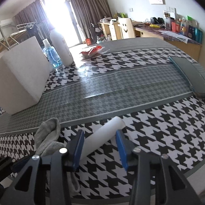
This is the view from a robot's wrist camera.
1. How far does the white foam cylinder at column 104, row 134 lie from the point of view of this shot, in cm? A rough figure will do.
12 centimeters
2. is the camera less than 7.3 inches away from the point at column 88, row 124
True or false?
True
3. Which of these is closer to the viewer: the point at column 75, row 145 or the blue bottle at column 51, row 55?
The point at column 75, row 145
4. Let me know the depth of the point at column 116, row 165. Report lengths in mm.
100 millimeters
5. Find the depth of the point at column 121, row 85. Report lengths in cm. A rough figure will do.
18 centimeters
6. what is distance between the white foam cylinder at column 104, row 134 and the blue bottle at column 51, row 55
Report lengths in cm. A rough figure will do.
34 centimeters
